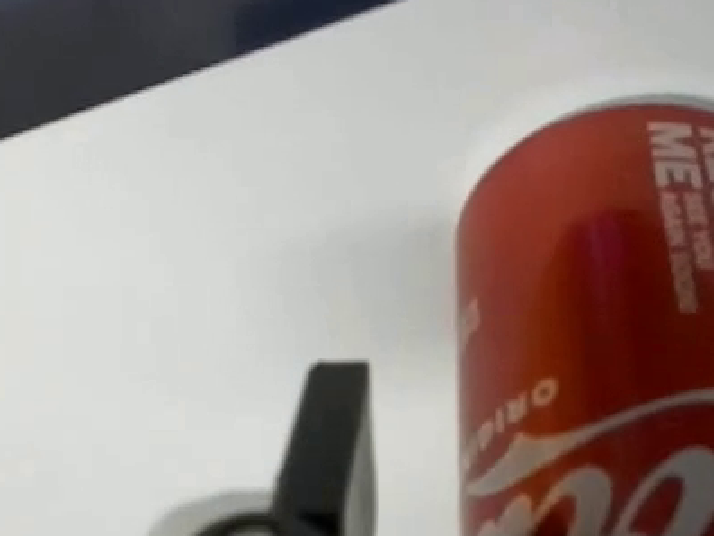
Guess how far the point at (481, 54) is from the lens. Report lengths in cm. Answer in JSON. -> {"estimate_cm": 19}
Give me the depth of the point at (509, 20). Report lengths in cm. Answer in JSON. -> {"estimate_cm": 18}
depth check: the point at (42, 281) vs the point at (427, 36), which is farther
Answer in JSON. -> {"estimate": "point at (42, 281)"}
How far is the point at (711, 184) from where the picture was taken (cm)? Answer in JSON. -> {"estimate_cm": 17}
